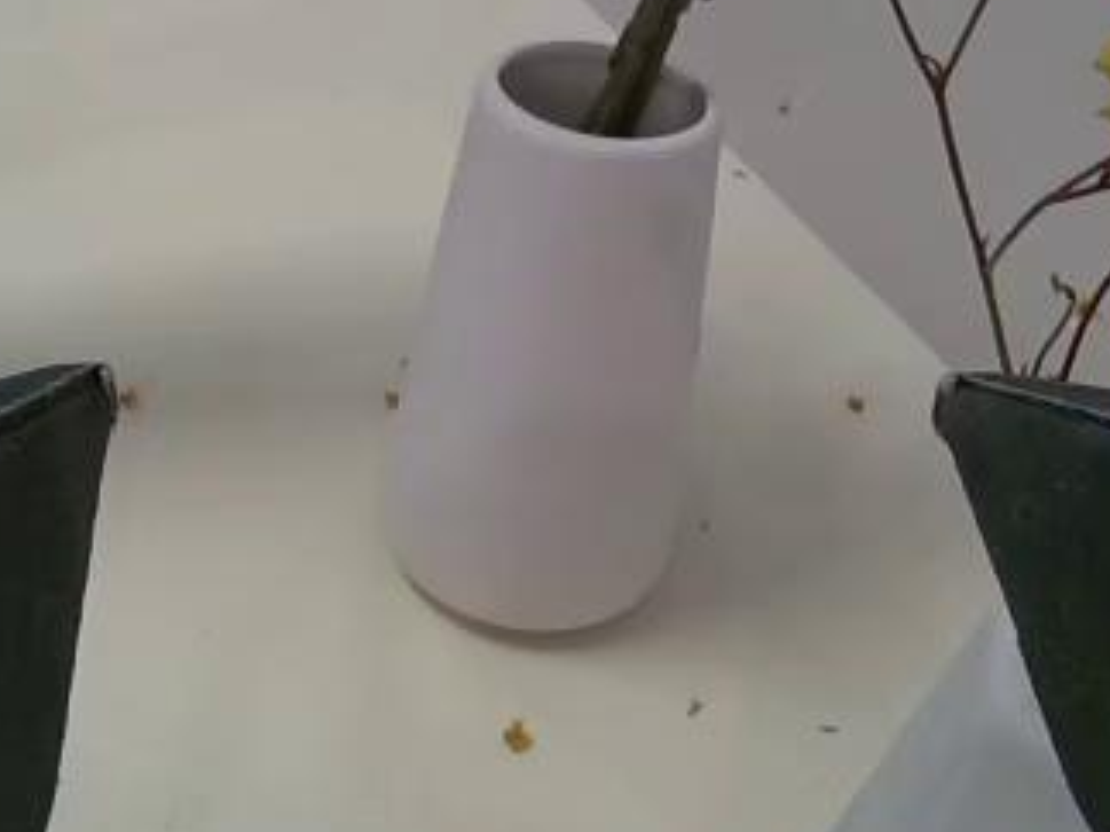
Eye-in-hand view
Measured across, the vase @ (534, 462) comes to 6.6cm.
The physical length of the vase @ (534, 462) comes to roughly 14.6cm.
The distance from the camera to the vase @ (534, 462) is 32.1cm.
